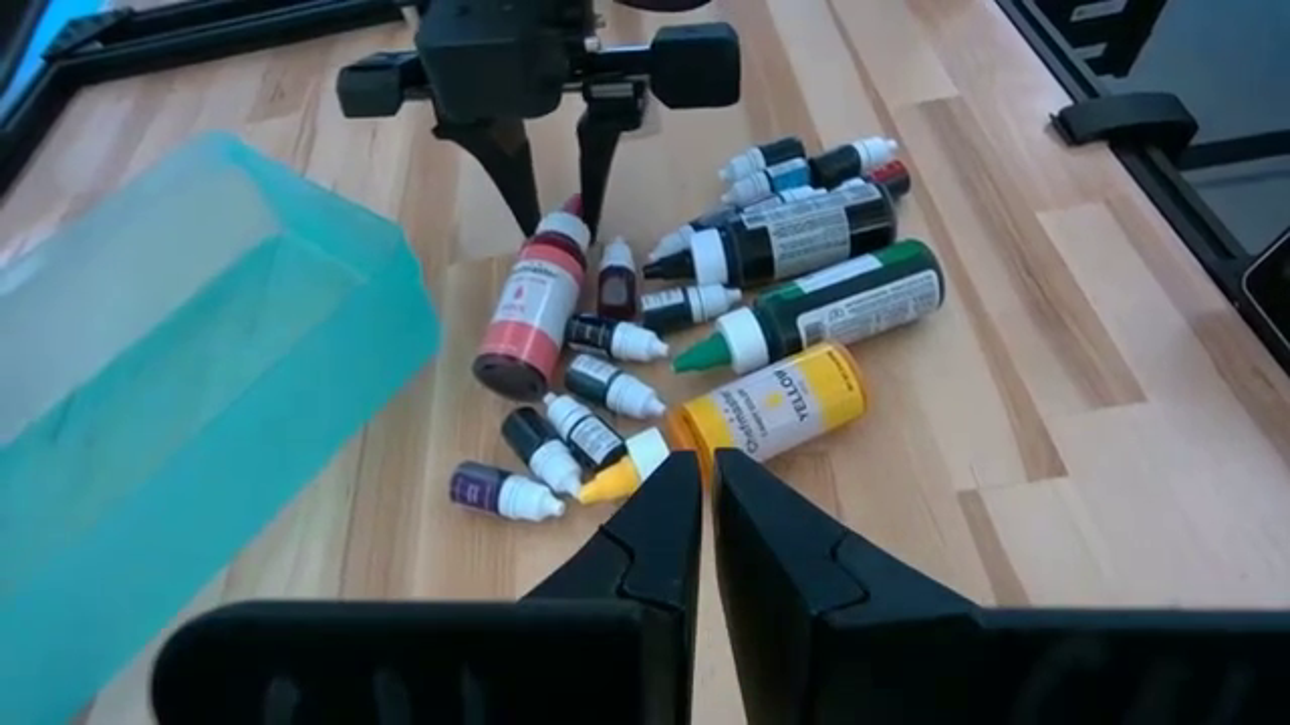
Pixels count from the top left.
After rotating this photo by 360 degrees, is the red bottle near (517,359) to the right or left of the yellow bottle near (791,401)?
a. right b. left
b
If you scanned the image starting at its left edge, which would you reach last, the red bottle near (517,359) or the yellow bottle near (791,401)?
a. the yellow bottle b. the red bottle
a
